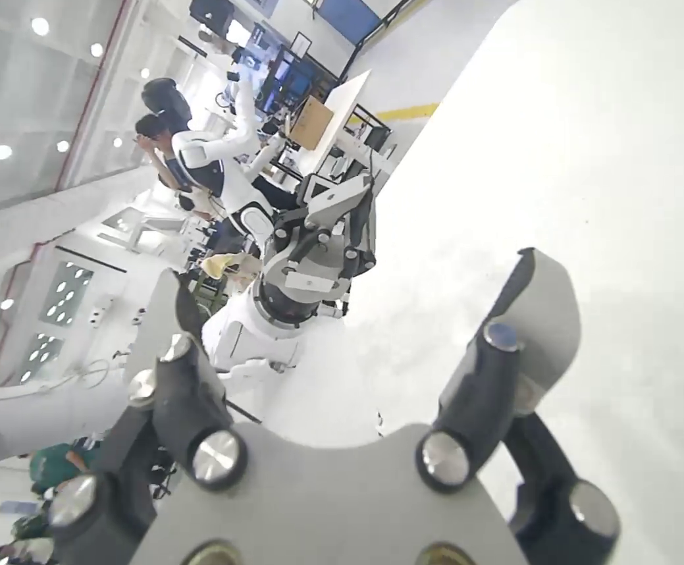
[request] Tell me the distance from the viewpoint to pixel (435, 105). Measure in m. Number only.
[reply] 1.88
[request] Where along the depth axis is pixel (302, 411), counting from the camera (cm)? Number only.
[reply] 189
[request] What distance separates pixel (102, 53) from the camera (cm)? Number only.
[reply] 416
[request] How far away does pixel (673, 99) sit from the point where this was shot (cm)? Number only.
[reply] 21
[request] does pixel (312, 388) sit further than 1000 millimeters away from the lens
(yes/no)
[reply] Yes.
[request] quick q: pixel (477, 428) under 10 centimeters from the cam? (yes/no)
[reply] Yes.
